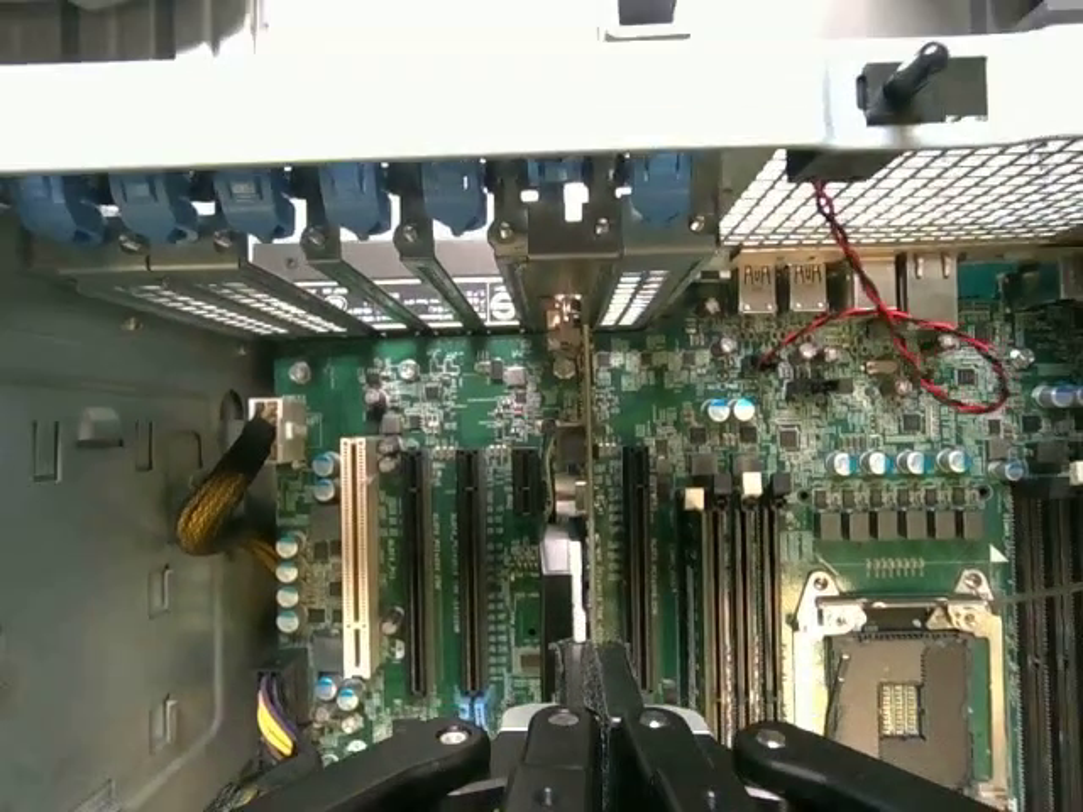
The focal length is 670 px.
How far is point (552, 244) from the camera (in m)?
0.14
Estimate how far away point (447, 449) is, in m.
0.25
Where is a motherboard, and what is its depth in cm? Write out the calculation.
Location: (806, 545)
Edges: (281, 536), (1048, 536)
Apparent span = 1048 − 281 = 767 px
Actual span ≈ 28.3 cm
Depth = focal length × actual span / apparent span = 670 × 28.3 / 767 = 24.7 cm
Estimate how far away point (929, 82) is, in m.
0.10
